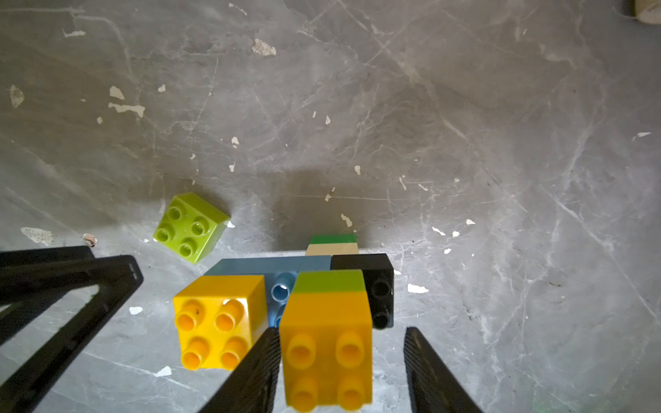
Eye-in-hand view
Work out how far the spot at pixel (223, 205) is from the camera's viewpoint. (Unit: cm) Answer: The depth is 16.9 cm.
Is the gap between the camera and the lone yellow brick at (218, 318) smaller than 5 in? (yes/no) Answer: yes
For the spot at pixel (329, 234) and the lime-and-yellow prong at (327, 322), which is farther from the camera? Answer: The farther one is the spot at pixel (329, 234).
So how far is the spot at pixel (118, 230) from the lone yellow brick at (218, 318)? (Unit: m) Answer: It comes to 0.141 m.
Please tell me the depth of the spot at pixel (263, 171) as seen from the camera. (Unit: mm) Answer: Somewhere near 166 mm.
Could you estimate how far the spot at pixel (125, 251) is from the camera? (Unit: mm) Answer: Depth: 174 mm.
